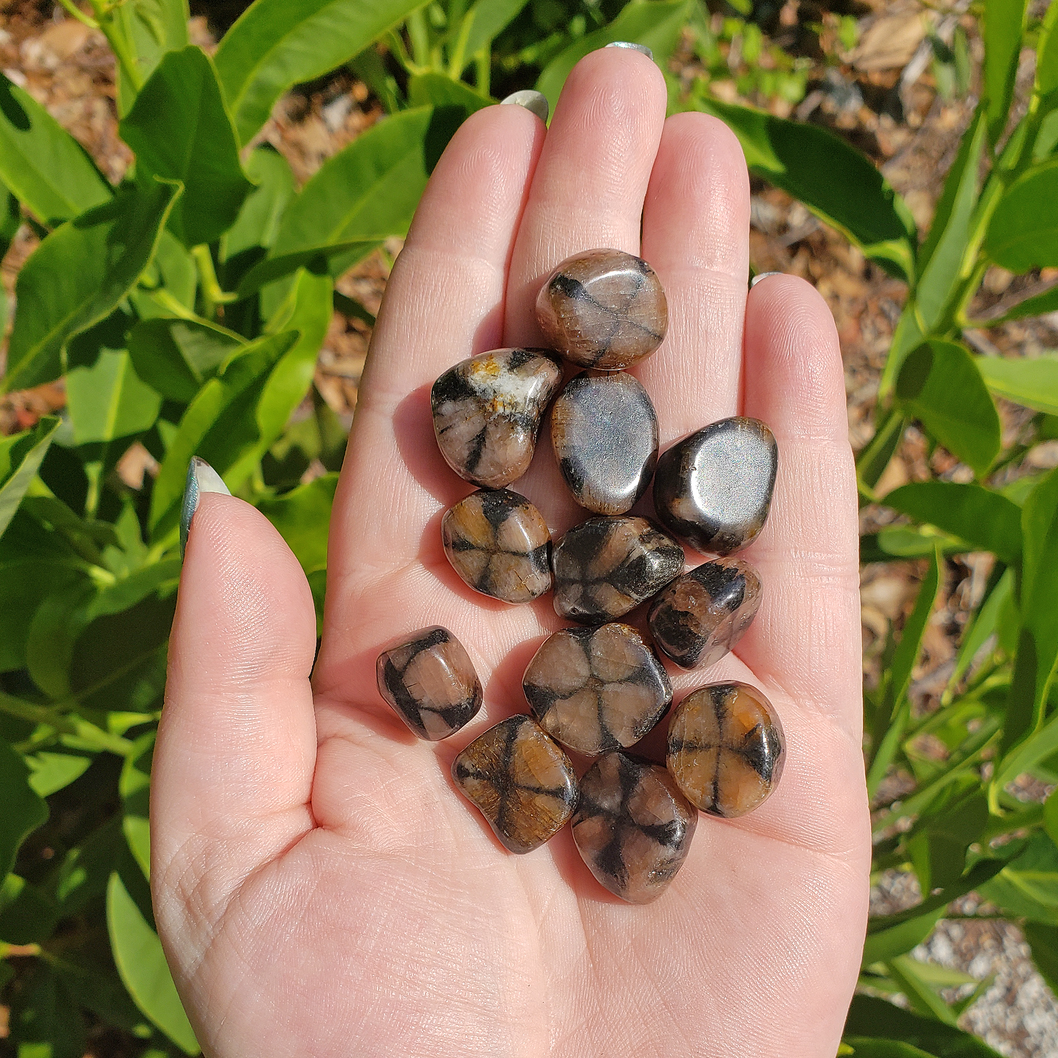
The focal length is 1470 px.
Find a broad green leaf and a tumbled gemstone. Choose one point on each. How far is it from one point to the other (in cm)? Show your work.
Broad green leaf: at (825, 180), depth ≈ 22.1 cm
Tumbled gemstone: at (596, 687), depth ≈ 18.9 cm
Difference in the image plane ≈ 8.2 cm
Depth difference = 22.1 - 18.9 = 3.2 cm
Straight-line distance = √(difference in the image plane² + depth difference²) = √(8.2² + 3.2²) = 8.8 cm
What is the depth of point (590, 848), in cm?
18.4
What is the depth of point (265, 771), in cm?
16.8
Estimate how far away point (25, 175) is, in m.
0.193
